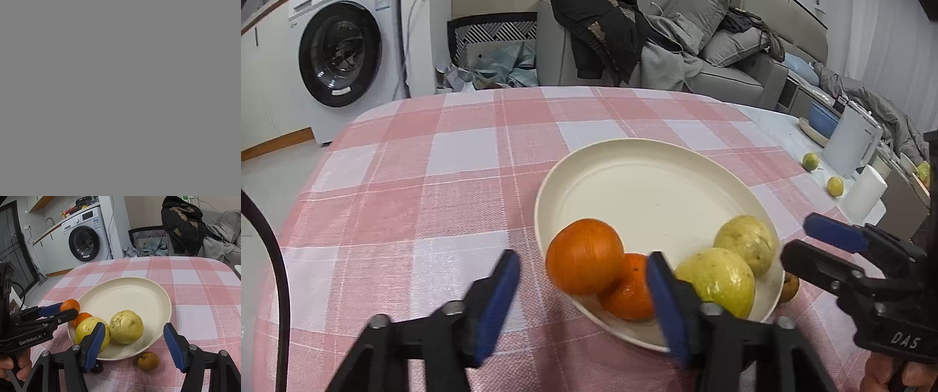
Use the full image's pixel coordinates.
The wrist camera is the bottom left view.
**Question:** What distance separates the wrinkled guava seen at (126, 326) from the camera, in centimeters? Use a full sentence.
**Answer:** The camera sees the wrinkled guava seen at (126, 326) at a depth of 13.7 cm.

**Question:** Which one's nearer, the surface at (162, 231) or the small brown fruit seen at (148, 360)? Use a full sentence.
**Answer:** Looking at the surface at (162, 231) and the small brown fruit seen at (148, 360), the camera sits closer to the small brown fruit seen at (148, 360).

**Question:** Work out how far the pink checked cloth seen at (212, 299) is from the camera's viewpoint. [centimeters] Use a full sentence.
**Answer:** The camera is separated from the pink checked cloth seen at (212, 299) by 18.1 cm.

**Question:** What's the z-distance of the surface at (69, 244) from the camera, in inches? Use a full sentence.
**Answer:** From where the picture was taken, the surface at (69, 244) is about 51.1 in away.

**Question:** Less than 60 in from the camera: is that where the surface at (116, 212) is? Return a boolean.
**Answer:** true

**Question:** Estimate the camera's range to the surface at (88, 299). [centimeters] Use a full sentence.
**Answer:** Looking through the camera, the surface at (88, 299) is about 26.3 cm away.

